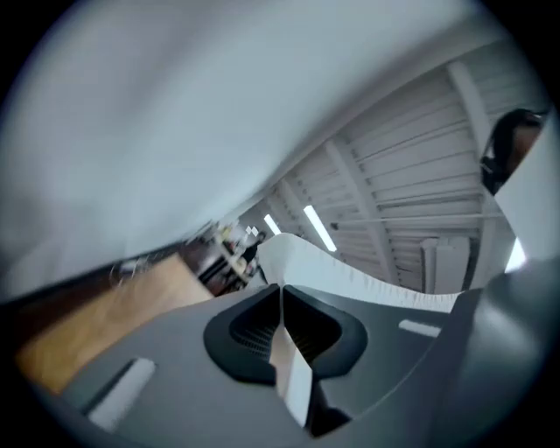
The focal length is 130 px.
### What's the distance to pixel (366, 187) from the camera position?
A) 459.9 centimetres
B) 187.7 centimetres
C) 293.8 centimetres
B)

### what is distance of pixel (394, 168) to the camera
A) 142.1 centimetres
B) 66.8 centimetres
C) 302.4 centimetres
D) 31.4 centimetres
A)

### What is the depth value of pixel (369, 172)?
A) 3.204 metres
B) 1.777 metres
B)

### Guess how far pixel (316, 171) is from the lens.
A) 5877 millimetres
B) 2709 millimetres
B)

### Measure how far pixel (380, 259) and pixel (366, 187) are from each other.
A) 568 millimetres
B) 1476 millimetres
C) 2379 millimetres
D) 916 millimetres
B)

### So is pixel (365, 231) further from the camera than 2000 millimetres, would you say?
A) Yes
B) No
A)

